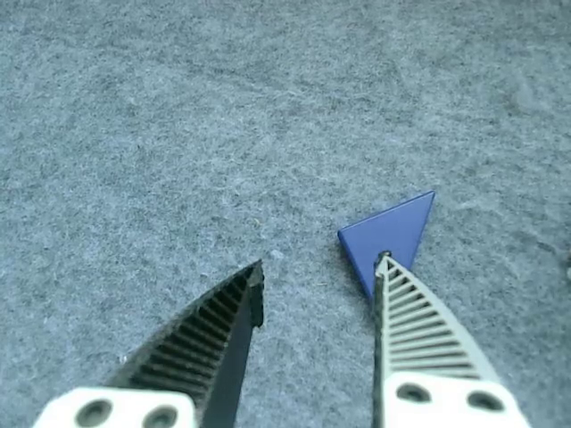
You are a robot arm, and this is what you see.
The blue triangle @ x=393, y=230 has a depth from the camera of 17.4 centimetres.
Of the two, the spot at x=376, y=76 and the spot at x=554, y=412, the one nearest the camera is the spot at x=554, y=412.
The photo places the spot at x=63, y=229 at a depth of 19.8 centimetres.
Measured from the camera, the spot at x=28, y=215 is 20.2 centimetres away.
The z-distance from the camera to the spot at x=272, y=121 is 20.7 centimetres.
